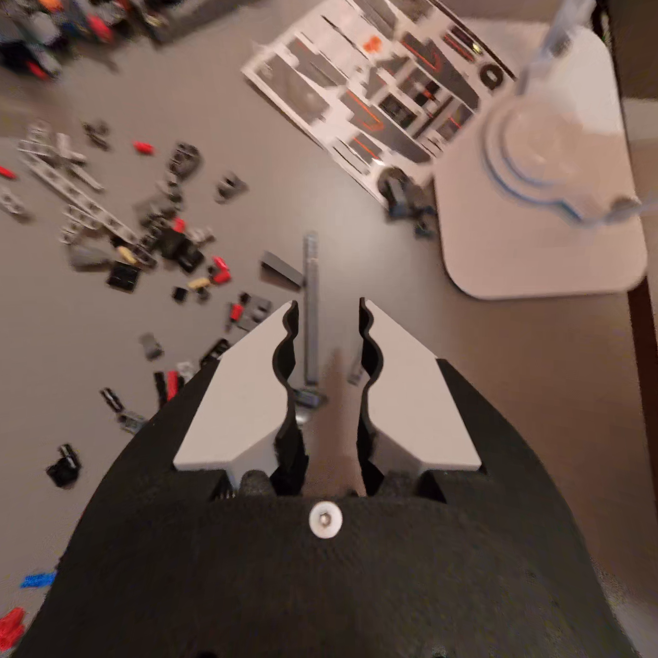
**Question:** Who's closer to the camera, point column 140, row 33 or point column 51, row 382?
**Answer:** point column 51, row 382

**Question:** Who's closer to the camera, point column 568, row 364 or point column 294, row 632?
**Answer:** point column 294, row 632

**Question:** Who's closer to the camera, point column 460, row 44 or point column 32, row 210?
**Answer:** point column 32, row 210

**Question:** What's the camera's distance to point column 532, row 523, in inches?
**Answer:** ~2.1 in

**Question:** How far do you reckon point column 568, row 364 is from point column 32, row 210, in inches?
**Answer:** ~15.3 in

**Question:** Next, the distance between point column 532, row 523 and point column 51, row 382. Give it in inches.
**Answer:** ~9.5 in

